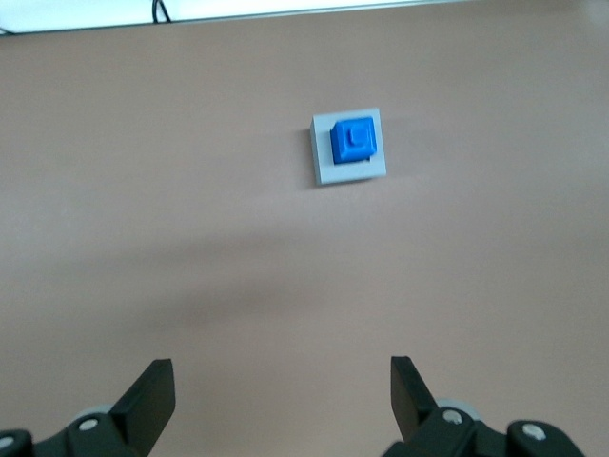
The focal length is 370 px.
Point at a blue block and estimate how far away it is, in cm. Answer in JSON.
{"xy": [352, 135], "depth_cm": 43.4}
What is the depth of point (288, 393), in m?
0.587
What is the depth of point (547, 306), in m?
0.608
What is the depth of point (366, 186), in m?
0.579
